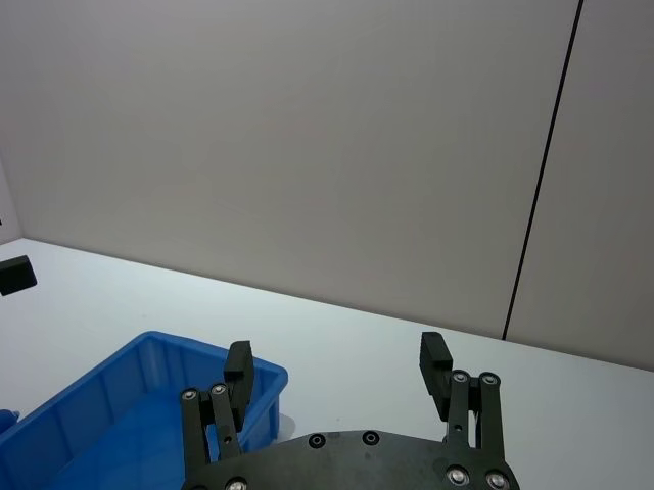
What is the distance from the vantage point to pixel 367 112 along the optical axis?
1.725 ft

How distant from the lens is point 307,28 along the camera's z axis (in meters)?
0.516

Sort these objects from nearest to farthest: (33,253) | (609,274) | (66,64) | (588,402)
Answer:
(588,402), (609,274), (66,64), (33,253)

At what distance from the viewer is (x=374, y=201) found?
0.566 m

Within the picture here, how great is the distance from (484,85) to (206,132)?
402mm

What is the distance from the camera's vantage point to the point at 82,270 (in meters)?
0.725

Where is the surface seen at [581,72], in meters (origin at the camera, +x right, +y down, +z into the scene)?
(0.276, -0.186, 0.428)

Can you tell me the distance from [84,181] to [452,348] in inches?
28.00

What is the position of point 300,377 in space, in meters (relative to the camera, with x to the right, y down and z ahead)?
(-0.030, 0.160, 0.486)

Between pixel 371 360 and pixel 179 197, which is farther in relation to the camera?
pixel 179 197

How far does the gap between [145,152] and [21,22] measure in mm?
299

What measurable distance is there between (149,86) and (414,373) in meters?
0.578

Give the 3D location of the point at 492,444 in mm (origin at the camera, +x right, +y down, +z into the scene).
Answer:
(50, 59, 119)

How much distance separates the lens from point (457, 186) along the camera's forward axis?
1.698ft

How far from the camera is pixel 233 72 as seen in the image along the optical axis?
573 millimetres

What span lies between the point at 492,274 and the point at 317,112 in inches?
12.72

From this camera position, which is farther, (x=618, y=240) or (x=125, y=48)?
(x=125, y=48)

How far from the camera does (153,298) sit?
641 millimetres

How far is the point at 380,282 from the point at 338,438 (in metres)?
0.508

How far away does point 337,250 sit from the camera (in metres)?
0.614

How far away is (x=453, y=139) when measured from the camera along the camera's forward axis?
1.641ft

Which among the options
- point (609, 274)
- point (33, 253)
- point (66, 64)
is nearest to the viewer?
point (609, 274)

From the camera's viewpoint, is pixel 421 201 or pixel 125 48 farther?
pixel 125 48
